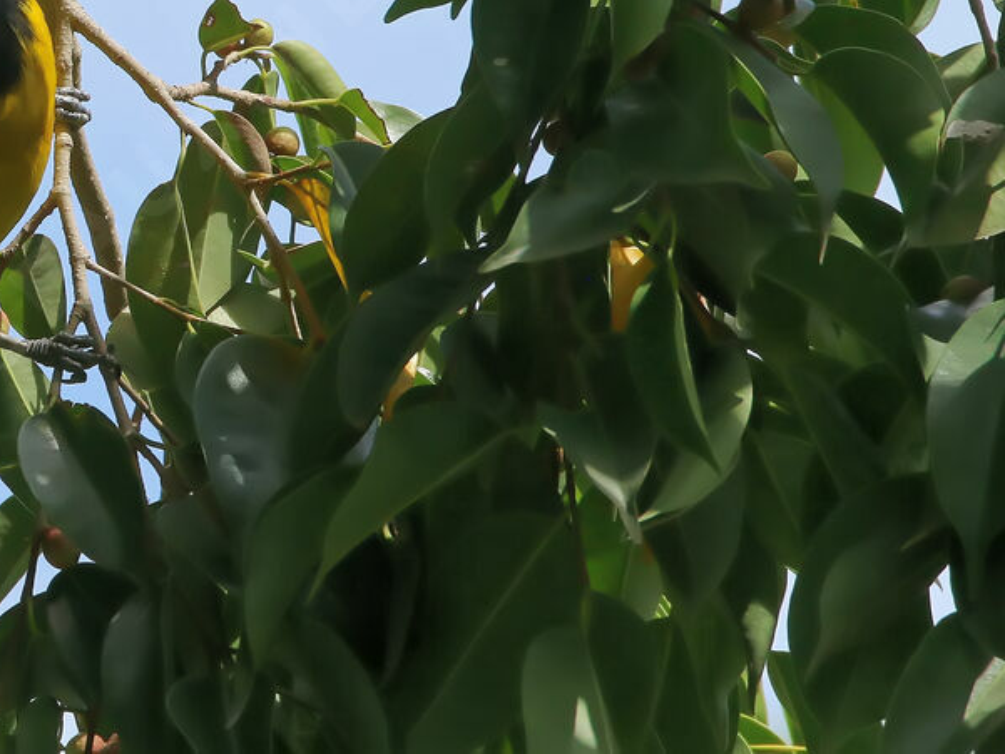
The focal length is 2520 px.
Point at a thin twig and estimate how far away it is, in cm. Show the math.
Location: (209, 149)
Endpoints: (76, 5), (315, 320)
Size in pixels = √((315 − 76)² + (320 − 5)²) = 395 px
True size ≈ 10.1 cm
Depth = focal length × true size / size in pixels = 2520 × 10.1 / 395 = 64.4 cm
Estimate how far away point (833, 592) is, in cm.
45.1
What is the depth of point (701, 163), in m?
0.436
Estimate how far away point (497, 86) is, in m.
0.457
